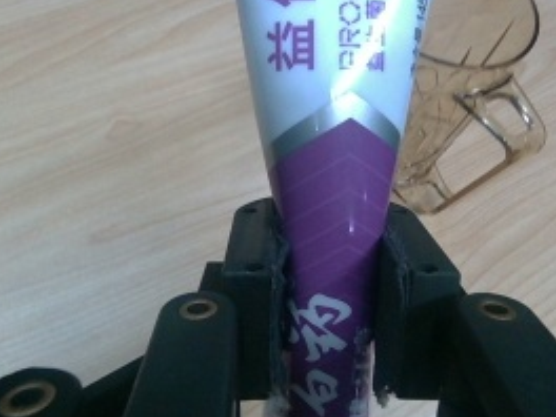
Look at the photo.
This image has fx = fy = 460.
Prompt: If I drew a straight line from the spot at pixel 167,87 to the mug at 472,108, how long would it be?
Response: 17.6 cm

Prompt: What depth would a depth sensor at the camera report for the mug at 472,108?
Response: 18.5 cm

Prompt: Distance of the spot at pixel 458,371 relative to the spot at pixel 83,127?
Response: 24.3 cm

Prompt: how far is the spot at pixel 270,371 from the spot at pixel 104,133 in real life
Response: 21.4 cm

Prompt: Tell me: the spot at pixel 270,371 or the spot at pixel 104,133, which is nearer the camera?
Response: the spot at pixel 270,371

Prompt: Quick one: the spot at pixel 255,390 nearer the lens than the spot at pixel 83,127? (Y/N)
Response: Y

